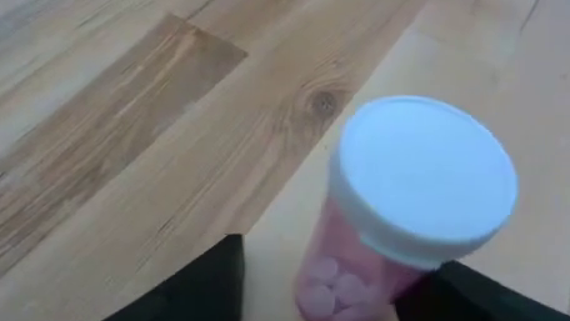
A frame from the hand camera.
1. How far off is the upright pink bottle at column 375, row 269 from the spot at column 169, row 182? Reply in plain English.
That's roughly 7.4 centimeters.
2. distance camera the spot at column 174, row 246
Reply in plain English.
The spot at column 174, row 246 sits about 11.1 centimeters away.
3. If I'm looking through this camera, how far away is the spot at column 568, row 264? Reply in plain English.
The depth is 12.3 centimeters.
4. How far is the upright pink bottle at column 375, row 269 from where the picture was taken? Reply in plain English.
Its depth is about 7.1 centimeters.
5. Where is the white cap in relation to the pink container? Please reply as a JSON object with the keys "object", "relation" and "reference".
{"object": "white cap", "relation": "on", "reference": "pink container"}
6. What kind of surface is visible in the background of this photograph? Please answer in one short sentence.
The background is a wooden surface made up of planks in light and darker brown tones.
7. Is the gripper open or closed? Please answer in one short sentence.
The gripper is open, with its black fingers apart.
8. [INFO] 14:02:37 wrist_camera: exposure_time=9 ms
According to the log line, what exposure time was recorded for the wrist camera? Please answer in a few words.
9 ms
